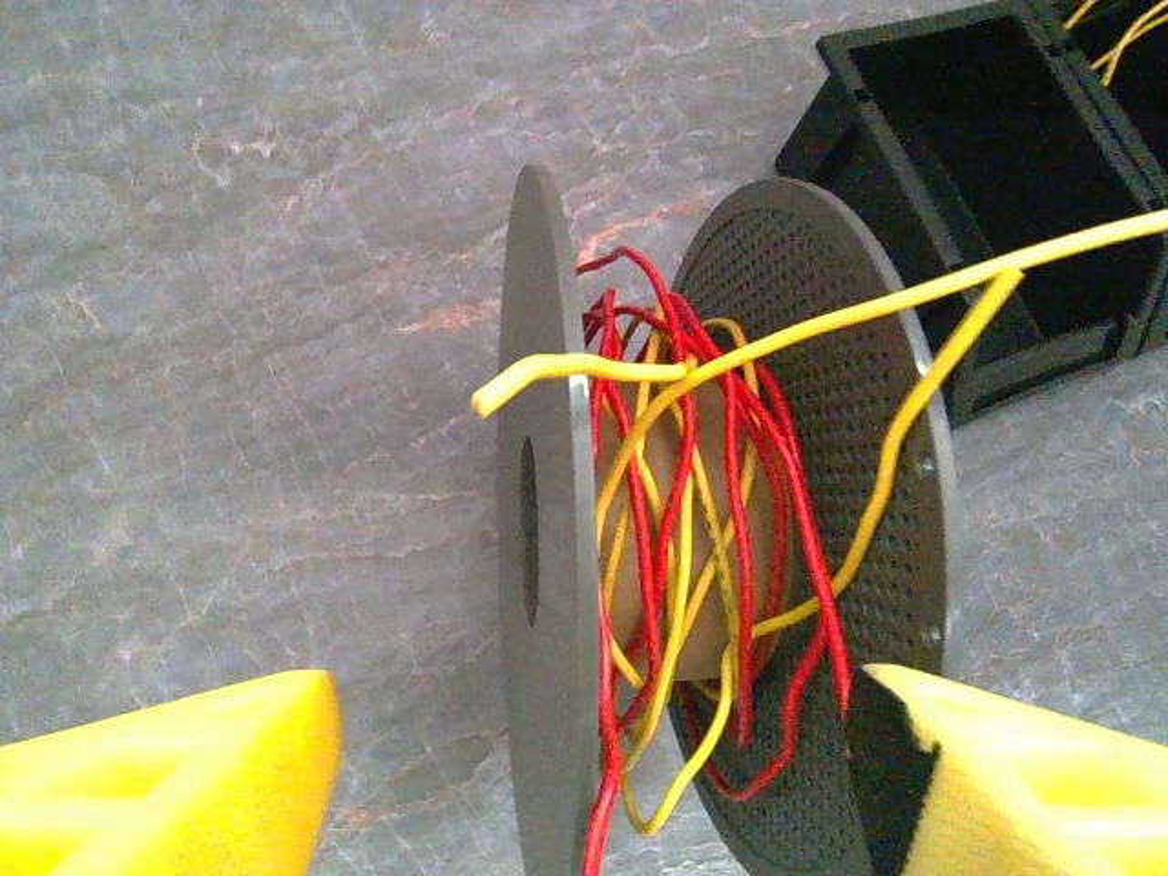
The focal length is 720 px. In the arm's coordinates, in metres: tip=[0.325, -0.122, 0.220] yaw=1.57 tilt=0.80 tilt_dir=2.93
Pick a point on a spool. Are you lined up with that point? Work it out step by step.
Spool: at (780, 256)
Going straight down, the gripper lands at: (562, 702)
Error right in the picture ≈ 0.061 m
Error up in the picture ≈ 0.104 m
Picture right, in the arm's axes = (cos(yaw), sin(yaw)) = (cos(1.57), sin(1.57)) = (0.001, 1.000)
Picture up, in the arm's axes = (-sin(yaw), cos(yaw)) = (-1.000, 0.001)
Move = error right × picture right + error up × picture up = 0.061 × (0.001, 1.000) + 0.104 × (-1.000, 0.001) = (-0.104, 0.061) m
Goal = tip + move = (0.325, -0.122) + (-0.104, 0.061) = (0.221, -0.061) m
Distance to move = √((-0.104)² + 0.061²) = 0.121 m
Lined up (within 0.02 m)? 0.121 ≥ 0.02, so no
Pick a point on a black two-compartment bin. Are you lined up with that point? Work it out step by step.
Black two-compartment bin: at (955, 126)
Going straight down, the gripper lands at: (562, 702)
Error right in the picture ≈ 0.247 m
Error up in the picture ≈ 0.291 m
Picture right, in the arm's axes = (cos(yaw), sin(yaw)) = (cos(1.57), sin(1.57)) = (0.001, 1.000)
Picture up, in the arm's axes = (-sin(yaw), cos(yaw)) = (-1.000, 0.001)
Move = error right × picture right + error up × picture up = 0.247 × (0.001, 1.000) + 0.291 × (-1.000, 0.001) = (-0.291, 0.247) m
Goal = tip + move = (0.325, -0.122) + (-0.291, 0.247) = (0.034, 0.125) m
Distance to move = √((-0.291)² + 0.247²) = 0.382 m
Lined up (within 0.02 m)? 0.382 ≥ 0.02, so no
